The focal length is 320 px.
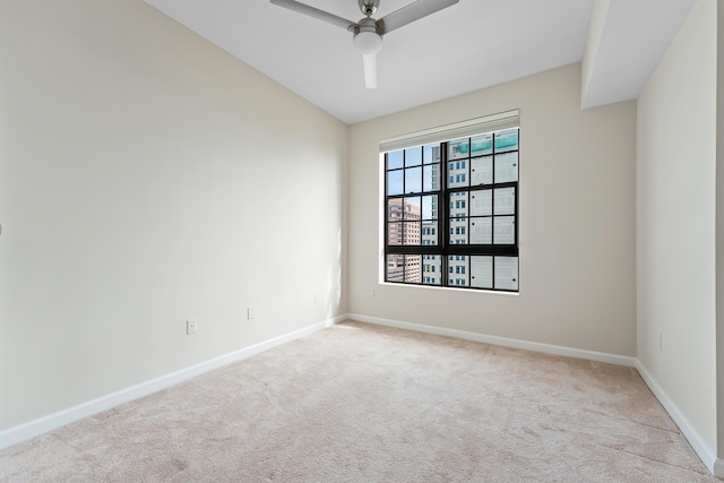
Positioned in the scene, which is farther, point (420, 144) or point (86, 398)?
point (420, 144)

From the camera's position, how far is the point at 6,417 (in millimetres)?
1658

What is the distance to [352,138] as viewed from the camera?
4.35 metres

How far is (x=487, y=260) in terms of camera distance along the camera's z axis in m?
3.55

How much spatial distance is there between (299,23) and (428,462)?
2.94 meters

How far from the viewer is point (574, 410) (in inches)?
79.0

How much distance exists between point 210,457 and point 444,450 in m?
1.16

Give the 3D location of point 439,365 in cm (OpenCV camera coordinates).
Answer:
(66, 107, 274)

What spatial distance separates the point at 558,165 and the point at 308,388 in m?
2.92

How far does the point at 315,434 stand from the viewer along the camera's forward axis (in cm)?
175

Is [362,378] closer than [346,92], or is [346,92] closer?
[362,378]

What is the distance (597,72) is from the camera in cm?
232

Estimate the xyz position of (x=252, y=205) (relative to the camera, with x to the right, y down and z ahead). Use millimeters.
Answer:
(-1032, -342, 3020)

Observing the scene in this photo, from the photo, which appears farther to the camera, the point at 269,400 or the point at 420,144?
the point at 420,144

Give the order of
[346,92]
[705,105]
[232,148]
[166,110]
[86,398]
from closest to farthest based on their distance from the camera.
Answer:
[705,105], [86,398], [166,110], [232,148], [346,92]

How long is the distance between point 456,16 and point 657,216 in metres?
2.00

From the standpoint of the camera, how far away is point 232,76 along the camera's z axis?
9.29ft

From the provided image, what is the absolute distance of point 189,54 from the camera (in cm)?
250

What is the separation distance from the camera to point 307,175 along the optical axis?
3684mm

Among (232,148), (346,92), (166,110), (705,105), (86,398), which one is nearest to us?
(705,105)

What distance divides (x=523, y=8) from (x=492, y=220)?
6.29 feet

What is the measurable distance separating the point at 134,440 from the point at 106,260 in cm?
108

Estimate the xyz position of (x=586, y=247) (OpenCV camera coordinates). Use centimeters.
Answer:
(201, 5, 286)
